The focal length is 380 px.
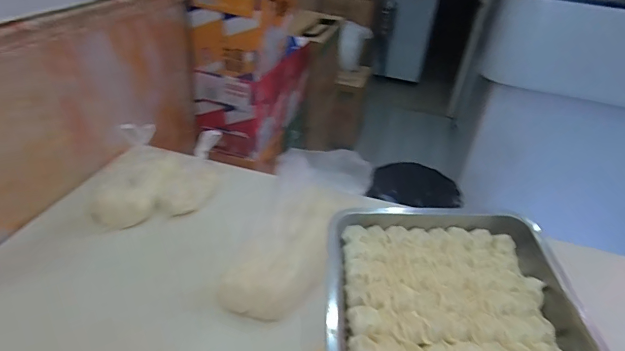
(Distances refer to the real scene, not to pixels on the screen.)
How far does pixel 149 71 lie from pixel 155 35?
0.313ft

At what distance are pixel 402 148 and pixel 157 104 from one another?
5.520 ft

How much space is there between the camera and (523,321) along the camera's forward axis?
0.456 metres

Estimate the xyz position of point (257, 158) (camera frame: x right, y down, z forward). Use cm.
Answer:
(-19.0, -6.1, 133.7)

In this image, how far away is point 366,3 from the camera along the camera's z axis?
228.0 cm

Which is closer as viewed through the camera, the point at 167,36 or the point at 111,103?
the point at 111,103

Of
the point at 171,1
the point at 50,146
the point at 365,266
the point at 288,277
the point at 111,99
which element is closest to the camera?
the point at 365,266

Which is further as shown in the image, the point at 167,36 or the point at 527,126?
the point at 527,126

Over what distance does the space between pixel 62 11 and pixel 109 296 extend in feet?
1.770

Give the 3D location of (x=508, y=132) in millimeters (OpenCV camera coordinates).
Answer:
(1060, -232, 2082)

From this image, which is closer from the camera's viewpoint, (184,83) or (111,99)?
(111,99)

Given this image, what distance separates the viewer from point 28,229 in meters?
0.739

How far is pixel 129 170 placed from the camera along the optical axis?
0.831m

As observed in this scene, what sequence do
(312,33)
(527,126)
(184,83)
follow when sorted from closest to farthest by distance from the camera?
1. (184,83)
2. (312,33)
3. (527,126)

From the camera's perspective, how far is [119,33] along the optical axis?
0.898m

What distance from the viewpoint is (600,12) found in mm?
1378

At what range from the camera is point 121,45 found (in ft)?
3.003

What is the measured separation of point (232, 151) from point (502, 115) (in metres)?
1.446

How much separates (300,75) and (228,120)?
0.469m

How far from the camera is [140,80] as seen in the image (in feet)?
3.330

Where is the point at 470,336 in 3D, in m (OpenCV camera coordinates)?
(0.184, 0.187, 0.448)

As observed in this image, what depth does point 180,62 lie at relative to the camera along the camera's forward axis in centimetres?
116.1

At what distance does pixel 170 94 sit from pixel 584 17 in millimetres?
1521
